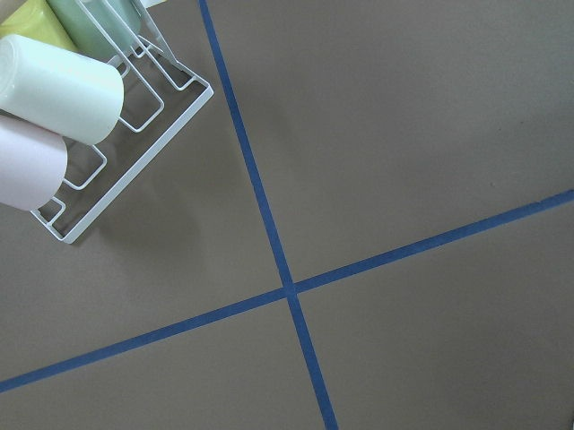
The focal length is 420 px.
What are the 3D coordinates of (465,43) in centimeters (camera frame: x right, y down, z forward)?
(18.5, -18.1, 43.2)

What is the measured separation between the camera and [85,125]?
0.354m

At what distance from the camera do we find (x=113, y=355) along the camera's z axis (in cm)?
38.6

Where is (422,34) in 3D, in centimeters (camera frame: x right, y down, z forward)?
(14.4, -19.6, 44.5)

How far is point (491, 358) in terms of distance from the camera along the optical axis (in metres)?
0.335

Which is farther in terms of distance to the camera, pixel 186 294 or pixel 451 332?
pixel 186 294

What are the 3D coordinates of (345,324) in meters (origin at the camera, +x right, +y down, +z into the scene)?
(0.050, 0.093, 0.362)

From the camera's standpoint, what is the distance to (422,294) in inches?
14.15

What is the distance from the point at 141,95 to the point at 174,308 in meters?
0.245

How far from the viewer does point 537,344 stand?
33.2 centimetres

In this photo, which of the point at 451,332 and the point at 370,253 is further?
the point at 370,253

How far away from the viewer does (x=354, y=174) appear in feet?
1.331

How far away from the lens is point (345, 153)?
1.360 ft

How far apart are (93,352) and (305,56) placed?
1.218ft

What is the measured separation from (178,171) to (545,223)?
35.2cm

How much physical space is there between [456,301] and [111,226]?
338mm

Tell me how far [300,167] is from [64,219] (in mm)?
255

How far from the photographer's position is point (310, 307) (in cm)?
37.1

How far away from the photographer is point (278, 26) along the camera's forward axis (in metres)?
0.479

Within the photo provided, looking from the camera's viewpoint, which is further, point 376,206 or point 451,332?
point 376,206

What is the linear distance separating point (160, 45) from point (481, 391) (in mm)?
462
